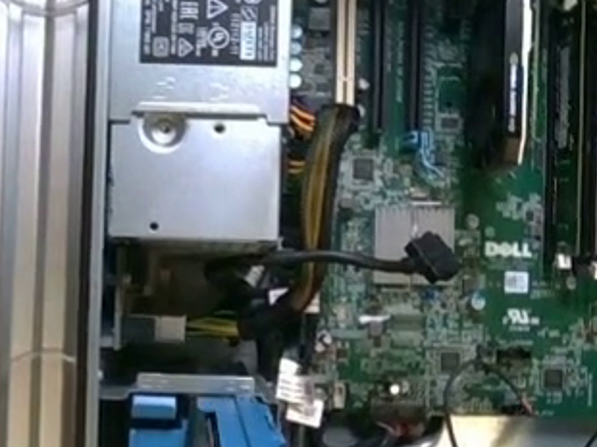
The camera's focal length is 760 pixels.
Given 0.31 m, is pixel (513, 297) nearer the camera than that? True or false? false
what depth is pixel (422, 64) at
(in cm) Roughly 44.4 cm from the viewpoint.
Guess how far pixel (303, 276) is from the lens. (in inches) Roughly 13.9 in.
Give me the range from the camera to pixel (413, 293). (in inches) About 17.1 in from the camera.
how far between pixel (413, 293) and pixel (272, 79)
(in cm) The distance is about 19.1 cm.
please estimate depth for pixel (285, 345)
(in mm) About 375 mm from the camera.
